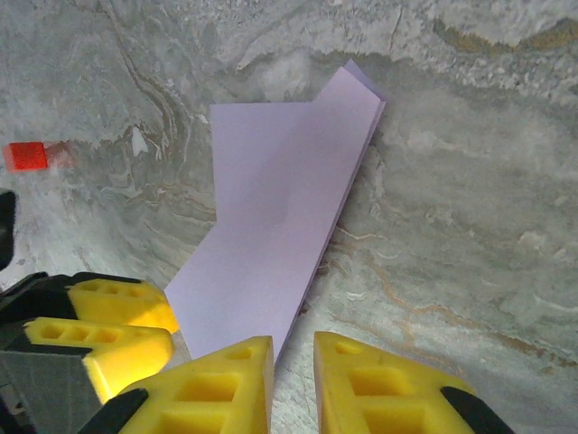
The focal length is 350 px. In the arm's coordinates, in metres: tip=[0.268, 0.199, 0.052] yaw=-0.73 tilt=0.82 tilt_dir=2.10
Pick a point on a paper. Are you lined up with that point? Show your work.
Paper: pixel (287, 158)
Going straight down, the gripper lands at: (374, 304)
Gap right in the picture ≈ -0.037 m
Gap up in the picture ≈ 0.049 m
Picture right, in the arm's axes = (cos(yaw), sin(yaw)) = (cos(-0.73), sin(-0.73)) = (0.745, -0.667)
Picture up, in the arm's axes = (-sin(yaw), cos(yaw)) = (0.667, 0.745)
Move = gap right × picture right + gap up × picture up = -0.037 × (0.745, -0.667) + 0.049 × (0.667, 0.745) = (0.005, 0.061) m
New position = tip + move = (0.268, 0.199) + (0.005, 0.061) = (0.273, 0.260) m
Length of the move = √(0.005² + 0.061²) = 0.061 m
Lined up (within 0.02 m)? 0.061 ≥ 0.02, so no
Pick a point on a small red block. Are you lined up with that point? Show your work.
Small red block: pixel (27, 155)
Going straight down, the gripper lands at: (374, 304)
Gap right in the picture ≈ -0.423 m
Gap up in the picture ≈ 0.045 m
Picture right, in the arm's axes = (cos(yaw), sin(yaw)) = (cos(-0.73), sin(-0.73)) = (0.745, -0.667)
Picture up, in the arm's axes = (-sin(yaw), cos(yaw)) = (0.667, 0.745)
Move = gap right × picture right + gap up × picture up = -0.423 × (0.745, -0.667) + 0.045 × (0.667, 0.745) = (-0.285, 0.316) m
New position = tip + move = (0.268, 0.199) + (-0.285, 0.316) = (-0.017, 0.515) m
Length of the move = √((-0.285)² + 0.316²) = 0.426 m
Lined up (within 0.02 m)? 0.426 ≥ 0.02, so no
